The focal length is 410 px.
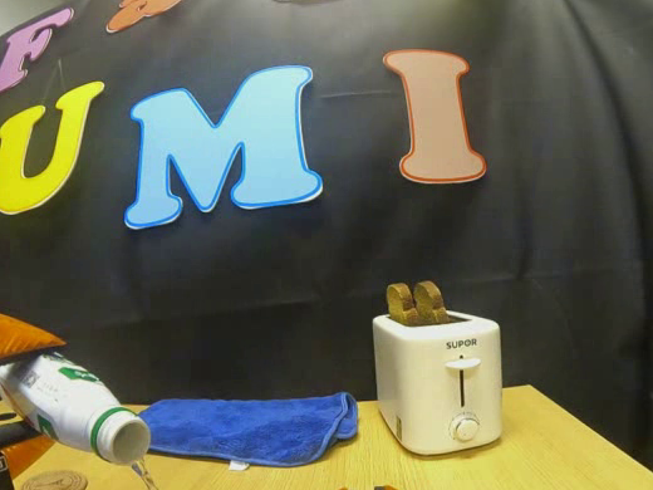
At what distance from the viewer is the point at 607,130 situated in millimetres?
550

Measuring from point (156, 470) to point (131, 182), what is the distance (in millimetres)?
557

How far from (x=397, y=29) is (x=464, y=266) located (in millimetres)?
565

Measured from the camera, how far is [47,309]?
668 millimetres

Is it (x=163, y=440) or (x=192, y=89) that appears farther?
(x=192, y=89)

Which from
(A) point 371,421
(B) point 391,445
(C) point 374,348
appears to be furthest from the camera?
(C) point 374,348

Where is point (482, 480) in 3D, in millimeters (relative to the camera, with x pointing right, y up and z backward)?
(155, -258, -306)

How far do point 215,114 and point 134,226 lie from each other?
27.1 centimetres

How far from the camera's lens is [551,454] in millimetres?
329

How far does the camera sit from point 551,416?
43.6 cm

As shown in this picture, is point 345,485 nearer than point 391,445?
Yes

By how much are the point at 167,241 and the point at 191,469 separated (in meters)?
0.431

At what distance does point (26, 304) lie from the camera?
0.668m

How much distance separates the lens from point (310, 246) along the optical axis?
659 mm

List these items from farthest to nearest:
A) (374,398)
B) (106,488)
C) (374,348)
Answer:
(374,398) → (374,348) → (106,488)

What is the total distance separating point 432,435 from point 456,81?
27.07 inches

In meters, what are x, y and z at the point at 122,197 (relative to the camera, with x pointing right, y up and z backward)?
(-0.381, 0.116, -0.682)

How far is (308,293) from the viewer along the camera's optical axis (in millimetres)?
654

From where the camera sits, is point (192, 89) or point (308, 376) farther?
point (192, 89)

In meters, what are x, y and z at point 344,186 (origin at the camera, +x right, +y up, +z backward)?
(0.029, 0.112, -0.667)

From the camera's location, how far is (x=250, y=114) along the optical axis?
68.7 cm

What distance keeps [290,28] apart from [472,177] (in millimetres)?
507

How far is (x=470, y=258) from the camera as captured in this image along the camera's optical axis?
65.6 cm
